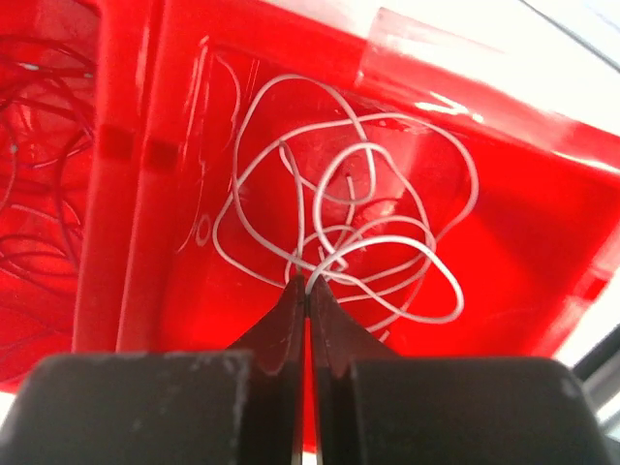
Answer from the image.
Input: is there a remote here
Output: Nope
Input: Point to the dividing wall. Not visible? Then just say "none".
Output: <126, 184>
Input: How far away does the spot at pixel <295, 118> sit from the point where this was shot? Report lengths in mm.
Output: 147
